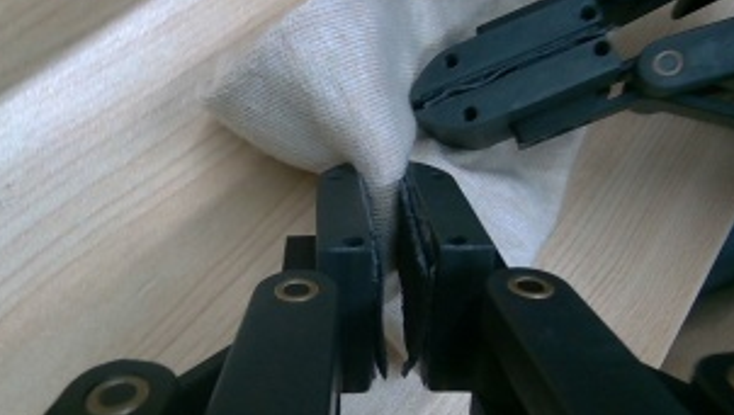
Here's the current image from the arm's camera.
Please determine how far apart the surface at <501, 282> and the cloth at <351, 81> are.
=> 4.1 centimeters.
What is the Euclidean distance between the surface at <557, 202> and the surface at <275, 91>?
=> 7.4 centimeters.
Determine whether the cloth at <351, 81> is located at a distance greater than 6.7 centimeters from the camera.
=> Yes.
